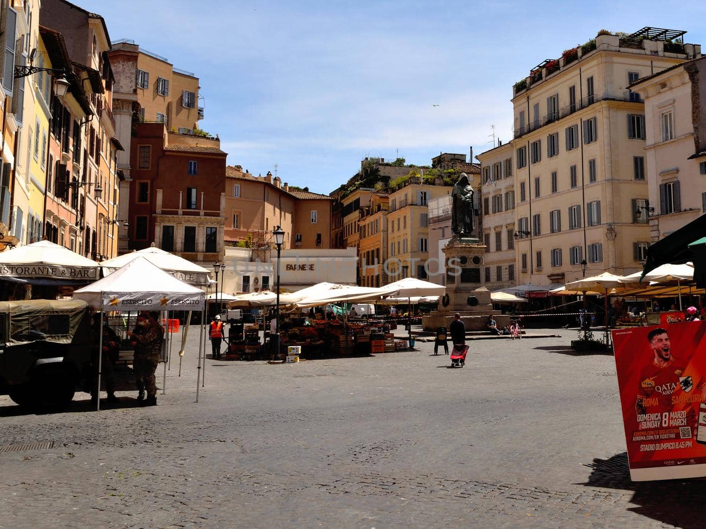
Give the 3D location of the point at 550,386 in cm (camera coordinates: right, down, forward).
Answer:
(404, 250, 1390)

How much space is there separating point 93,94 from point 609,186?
33.1 m

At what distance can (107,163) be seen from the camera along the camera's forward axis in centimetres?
4514

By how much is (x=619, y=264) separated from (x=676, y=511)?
4240cm

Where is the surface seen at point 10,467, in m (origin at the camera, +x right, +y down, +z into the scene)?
(-3.64, 2.16, 7.17)

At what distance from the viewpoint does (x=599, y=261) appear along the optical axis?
152 ft

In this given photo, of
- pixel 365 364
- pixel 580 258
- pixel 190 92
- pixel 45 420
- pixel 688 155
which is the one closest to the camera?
pixel 45 420

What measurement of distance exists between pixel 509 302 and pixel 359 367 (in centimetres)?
2775

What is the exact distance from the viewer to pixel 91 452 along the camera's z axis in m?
7.91

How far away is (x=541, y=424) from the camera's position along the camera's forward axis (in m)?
9.39

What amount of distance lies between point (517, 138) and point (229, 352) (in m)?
40.0

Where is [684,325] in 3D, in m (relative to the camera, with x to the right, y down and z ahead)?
(2.99, 0.55, 6.15)

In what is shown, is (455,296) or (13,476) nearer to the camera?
(13,476)

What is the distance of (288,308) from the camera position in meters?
26.8

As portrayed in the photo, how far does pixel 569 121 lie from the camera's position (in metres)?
49.9

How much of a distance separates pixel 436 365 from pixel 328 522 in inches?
576

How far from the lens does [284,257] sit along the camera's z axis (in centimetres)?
6980

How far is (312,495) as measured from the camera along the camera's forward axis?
19.7 feet

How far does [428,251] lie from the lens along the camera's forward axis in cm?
7509

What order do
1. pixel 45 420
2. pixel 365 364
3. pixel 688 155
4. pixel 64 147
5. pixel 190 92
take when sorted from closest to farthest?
pixel 45 420 < pixel 365 364 < pixel 64 147 < pixel 688 155 < pixel 190 92

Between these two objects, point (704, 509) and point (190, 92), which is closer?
point (704, 509)

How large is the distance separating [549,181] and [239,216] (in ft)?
113

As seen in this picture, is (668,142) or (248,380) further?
(668,142)
